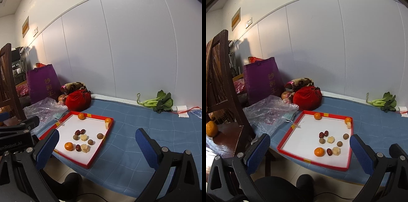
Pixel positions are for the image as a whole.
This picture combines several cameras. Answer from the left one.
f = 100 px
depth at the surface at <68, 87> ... 0.621 m
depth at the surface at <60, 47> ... 0.698 m
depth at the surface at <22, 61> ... 1.081 m
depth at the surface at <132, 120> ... 0.448 m
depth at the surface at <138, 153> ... 0.285 m
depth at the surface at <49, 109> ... 0.529 m
